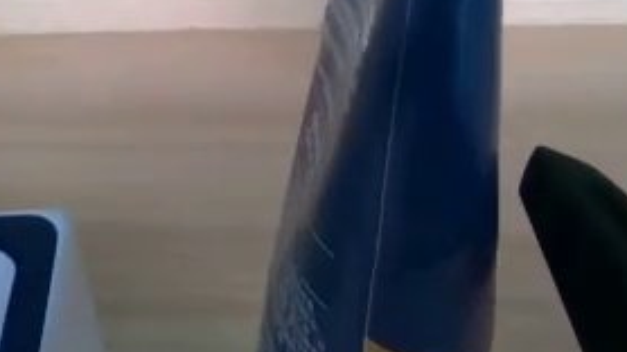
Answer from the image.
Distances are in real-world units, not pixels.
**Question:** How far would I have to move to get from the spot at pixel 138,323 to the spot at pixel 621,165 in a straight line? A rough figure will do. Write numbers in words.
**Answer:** Twenty-four centimetres

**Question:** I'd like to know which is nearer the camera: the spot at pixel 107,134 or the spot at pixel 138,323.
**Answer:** The spot at pixel 138,323

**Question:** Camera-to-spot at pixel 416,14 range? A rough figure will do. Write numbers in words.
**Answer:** Nine centimetres

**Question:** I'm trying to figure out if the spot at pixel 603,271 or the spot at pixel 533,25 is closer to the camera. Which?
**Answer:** The spot at pixel 603,271

